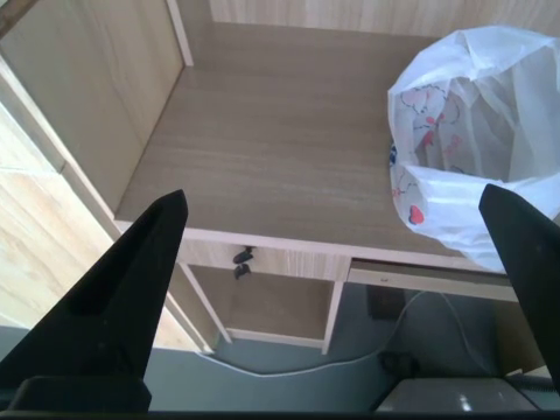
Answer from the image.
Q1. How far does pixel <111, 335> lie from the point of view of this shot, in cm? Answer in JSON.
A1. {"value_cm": 8.5}

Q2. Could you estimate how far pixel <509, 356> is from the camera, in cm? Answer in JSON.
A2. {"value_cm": 101.5}

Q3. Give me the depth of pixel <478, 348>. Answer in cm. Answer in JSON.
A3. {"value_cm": 107.7}

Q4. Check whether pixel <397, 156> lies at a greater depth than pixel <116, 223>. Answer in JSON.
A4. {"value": false}

